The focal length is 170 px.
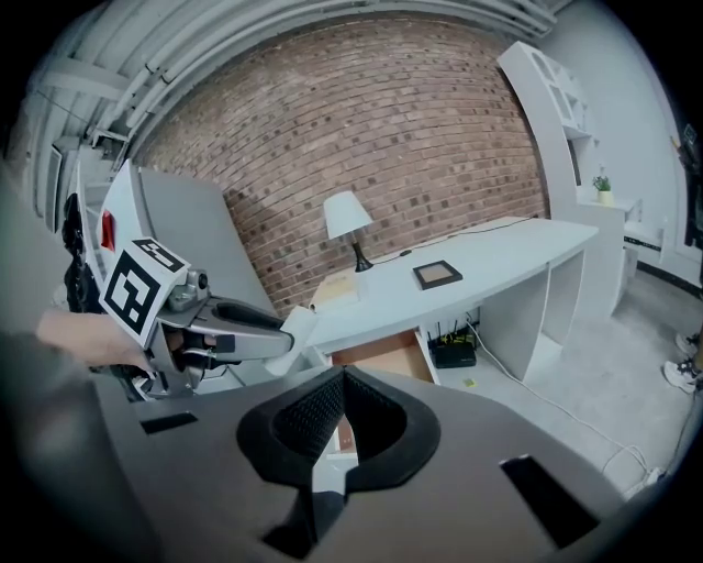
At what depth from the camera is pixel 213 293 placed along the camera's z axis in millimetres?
562

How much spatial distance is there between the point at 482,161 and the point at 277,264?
1.41 metres

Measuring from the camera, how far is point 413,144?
0.72 meters

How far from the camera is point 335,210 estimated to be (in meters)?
0.67

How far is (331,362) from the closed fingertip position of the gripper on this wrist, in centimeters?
44.6

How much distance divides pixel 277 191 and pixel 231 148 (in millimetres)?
442

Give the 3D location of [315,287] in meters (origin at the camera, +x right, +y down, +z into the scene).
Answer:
(-0.205, 0.036, 0.990)

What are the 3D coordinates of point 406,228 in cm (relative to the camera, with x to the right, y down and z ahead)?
(31.8, -29.6, 86.8)

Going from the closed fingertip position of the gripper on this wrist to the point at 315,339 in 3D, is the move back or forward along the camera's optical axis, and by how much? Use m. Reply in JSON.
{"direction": "forward", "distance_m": 0.298}

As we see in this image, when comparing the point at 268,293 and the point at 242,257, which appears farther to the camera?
the point at 268,293

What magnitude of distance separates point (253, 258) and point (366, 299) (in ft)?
2.64

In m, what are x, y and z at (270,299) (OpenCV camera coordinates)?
(-0.517, 0.119, 1.023)

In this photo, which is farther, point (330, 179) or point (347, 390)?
point (330, 179)

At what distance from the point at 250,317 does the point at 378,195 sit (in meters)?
0.85

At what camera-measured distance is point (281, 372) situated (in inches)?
6.60

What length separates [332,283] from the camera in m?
0.63

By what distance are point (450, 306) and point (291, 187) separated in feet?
3.00

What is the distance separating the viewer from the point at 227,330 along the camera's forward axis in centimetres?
12.7

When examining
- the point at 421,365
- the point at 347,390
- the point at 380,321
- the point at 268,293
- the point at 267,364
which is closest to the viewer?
the point at 347,390

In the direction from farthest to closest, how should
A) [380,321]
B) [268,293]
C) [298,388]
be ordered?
[268,293]
[380,321]
[298,388]

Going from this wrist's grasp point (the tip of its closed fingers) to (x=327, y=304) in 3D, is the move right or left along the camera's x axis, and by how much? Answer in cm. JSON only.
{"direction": "left", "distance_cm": 6.0}

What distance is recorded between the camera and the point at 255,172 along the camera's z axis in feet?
2.52

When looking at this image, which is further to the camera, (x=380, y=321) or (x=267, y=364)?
(x=380, y=321)

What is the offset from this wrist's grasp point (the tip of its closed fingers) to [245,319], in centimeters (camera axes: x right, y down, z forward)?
(-12.7, -0.4, 8.4)

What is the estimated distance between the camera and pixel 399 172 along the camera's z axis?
77.2 centimetres

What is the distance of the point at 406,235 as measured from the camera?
0.88m

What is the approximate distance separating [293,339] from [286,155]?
98.5 cm
